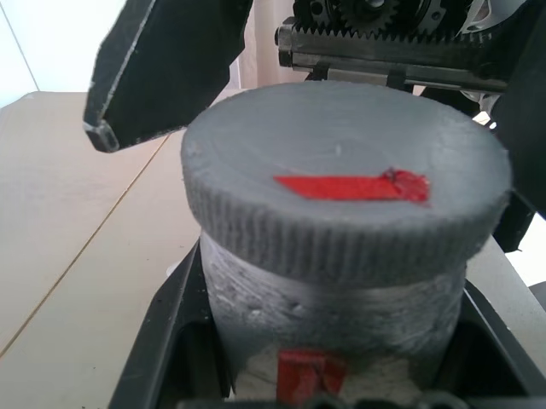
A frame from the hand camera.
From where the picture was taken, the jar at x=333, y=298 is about 5 cm away.
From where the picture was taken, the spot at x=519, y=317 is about 24 cm away.
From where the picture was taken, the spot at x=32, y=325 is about 26 cm away.
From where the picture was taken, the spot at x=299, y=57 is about 11 cm away.
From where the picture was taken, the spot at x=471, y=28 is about 9 cm away.
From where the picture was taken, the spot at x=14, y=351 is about 24 cm away.
